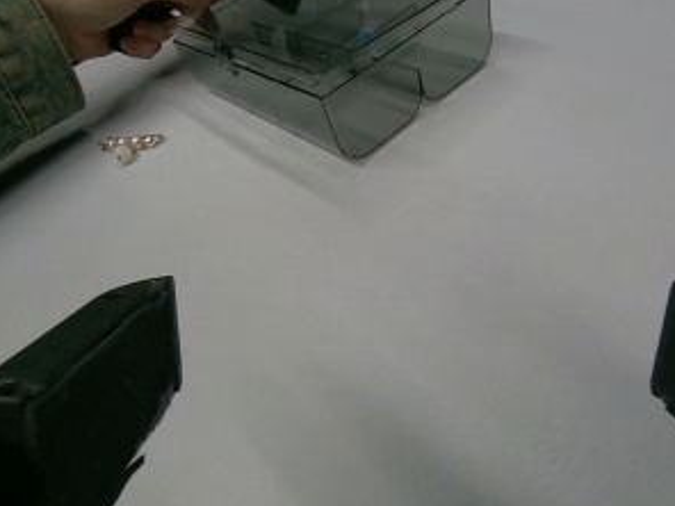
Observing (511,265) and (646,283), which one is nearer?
(646,283)

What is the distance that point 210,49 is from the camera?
0.31m

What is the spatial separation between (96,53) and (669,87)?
391 mm

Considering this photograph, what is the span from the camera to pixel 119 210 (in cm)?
31.6

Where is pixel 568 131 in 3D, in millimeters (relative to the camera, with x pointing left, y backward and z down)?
(-113, -236, -60)

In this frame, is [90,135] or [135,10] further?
[90,135]

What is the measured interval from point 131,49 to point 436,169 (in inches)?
11.32

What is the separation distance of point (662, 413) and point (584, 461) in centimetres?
2.8

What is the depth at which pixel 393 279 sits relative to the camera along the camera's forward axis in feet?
0.69

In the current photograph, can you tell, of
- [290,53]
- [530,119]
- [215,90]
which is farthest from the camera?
[215,90]

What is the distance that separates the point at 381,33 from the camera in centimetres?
24.7

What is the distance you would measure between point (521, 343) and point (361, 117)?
14.7 cm

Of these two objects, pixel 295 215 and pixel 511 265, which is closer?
pixel 511 265

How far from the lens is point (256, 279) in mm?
237

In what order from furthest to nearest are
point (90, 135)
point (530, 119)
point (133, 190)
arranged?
point (90, 135)
point (133, 190)
point (530, 119)

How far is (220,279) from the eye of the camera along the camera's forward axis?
245 millimetres

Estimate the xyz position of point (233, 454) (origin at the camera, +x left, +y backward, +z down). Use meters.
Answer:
(0.037, -0.181, 0.073)

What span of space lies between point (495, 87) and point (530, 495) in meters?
0.22

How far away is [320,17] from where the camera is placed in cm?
32.2

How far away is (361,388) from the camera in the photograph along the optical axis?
18.1 centimetres

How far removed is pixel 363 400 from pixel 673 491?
0.10 metres

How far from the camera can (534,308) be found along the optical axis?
18.0 centimetres

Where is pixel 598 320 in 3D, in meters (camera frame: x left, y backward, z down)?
(-0.092, -0.169, 0.024)
